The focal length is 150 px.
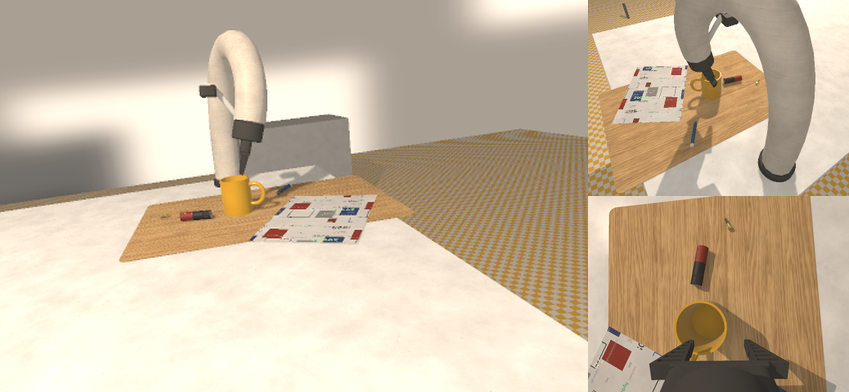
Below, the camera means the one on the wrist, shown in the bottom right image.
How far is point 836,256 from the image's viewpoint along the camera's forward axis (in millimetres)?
253

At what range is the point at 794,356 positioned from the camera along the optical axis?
0.816 ft

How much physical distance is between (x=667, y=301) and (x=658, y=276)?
2.07 inches

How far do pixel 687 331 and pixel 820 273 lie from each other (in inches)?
9.67

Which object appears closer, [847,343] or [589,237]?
[847,343]

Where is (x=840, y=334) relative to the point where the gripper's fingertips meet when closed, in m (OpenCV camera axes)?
(0.205, 0.008, 0.068)

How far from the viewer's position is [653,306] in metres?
0.279

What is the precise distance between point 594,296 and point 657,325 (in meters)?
0.147

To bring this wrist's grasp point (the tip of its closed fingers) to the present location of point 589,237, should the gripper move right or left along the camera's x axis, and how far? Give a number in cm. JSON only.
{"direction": "left", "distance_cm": 27.0}

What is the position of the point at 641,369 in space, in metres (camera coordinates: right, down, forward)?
(-0.143, 0.141, 0.274)

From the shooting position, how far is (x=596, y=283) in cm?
29.6

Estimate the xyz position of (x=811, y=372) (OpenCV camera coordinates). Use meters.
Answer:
(0.155, 0.132, 0.245)

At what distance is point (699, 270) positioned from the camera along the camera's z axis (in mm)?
254

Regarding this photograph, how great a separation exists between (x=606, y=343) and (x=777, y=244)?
0.374 metres

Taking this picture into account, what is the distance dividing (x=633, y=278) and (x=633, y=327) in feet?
0.314

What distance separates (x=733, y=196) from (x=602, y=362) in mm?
405

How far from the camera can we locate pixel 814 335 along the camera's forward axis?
0.812ft

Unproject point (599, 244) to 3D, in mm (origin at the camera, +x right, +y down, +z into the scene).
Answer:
(-246, -102, 300)

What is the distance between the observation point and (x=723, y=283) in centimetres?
26.8

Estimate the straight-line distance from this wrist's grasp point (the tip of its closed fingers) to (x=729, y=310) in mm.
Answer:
93

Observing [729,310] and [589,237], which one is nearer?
[729,310]

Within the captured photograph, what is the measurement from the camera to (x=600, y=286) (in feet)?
0.966

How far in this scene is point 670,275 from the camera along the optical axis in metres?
0.279

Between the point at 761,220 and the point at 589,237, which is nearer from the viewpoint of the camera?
the point at 761,220

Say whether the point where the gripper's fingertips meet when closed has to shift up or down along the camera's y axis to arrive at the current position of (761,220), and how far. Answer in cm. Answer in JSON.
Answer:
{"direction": "up", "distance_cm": 19.4}
